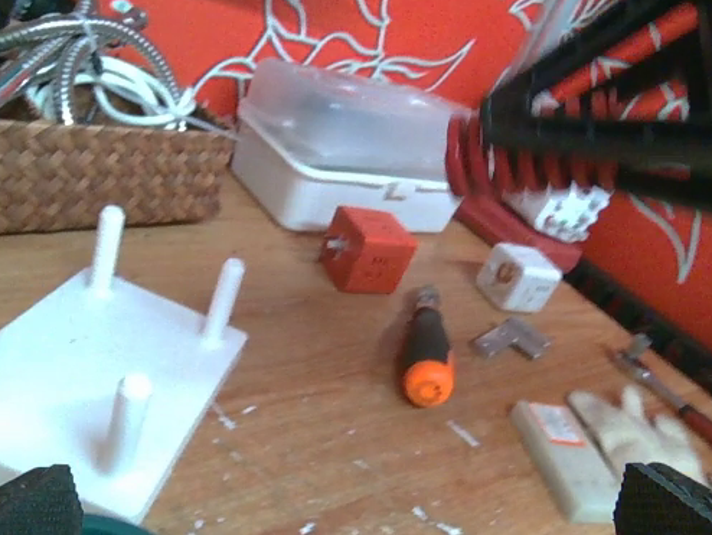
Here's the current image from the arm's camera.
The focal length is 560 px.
### need width of the red cube
0.080 metres.

### The screwdriver at (427, 359) — depth?
0.398 metres.

### For this image, determine the depth of the red cube.
0.488 metres.

